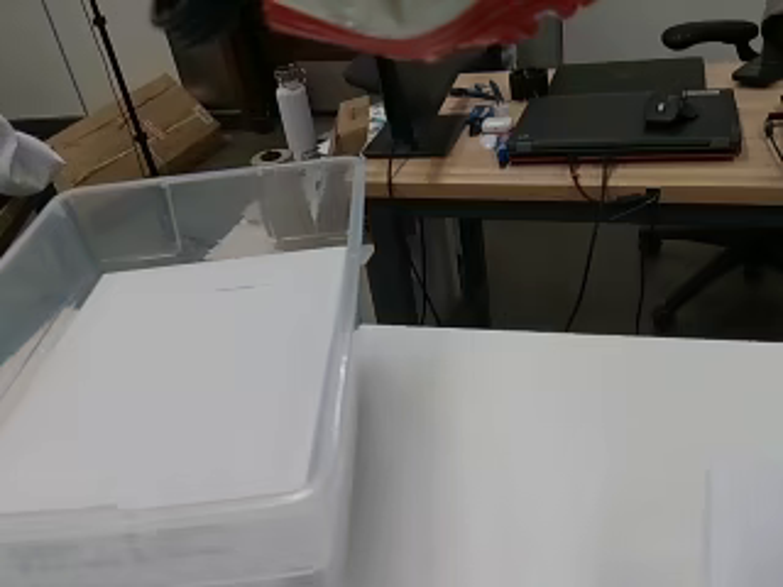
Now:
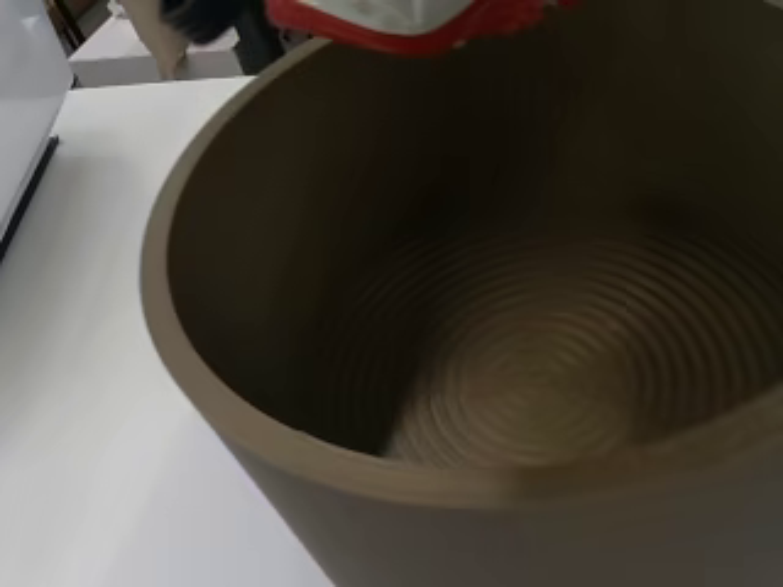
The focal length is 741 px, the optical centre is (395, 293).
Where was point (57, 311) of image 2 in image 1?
[389, 542]
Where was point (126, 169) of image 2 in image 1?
[408, 407]
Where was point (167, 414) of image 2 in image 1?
out of view
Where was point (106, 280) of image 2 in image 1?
[428, 514]
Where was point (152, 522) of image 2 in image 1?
out of view
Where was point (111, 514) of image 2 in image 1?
out of view
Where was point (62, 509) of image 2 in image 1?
out of view
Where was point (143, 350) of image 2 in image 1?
out of view
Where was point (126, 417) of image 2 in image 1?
out of view
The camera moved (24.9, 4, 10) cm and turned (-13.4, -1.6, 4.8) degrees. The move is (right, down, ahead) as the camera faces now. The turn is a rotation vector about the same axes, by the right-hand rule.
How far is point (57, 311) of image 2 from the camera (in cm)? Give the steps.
Match in image 1: (389, 542)
Lens distortion: small
Without the rotation = (389, 542) rotated by (13.4, 1.6, -4.8) degrees = (422, 359)
Disparity in x = 422 − 57 = 365 px
Pixels from centre = 422 − 395 = 27 px
Depth = (focal length × move right − pixels from centre × move ahead) / disparity = (741 × 24.9 − 27 × 10) / 365 = (18450.9 − 270) / 365 = 18180.9 / 365 = 49.8 cm
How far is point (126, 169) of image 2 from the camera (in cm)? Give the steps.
Match in image 1: (408, 407)
Lens distortion: small
Without the rotation = (408, 407) rotated by (13.4, 1.6, -4.8) degrees = (431, 231)
Disparity in x = 431 − 126 = 305 px
Pixels from centre = 431 − 395 = 36 px
Depth = (focal length × move right − pixels from centre × move ahead) / disparity = (741 × 24.9 − 36 × 10) / 305 = (18450.9 − 360) / 305 = 18090.9 / 305 = 59.3 cm
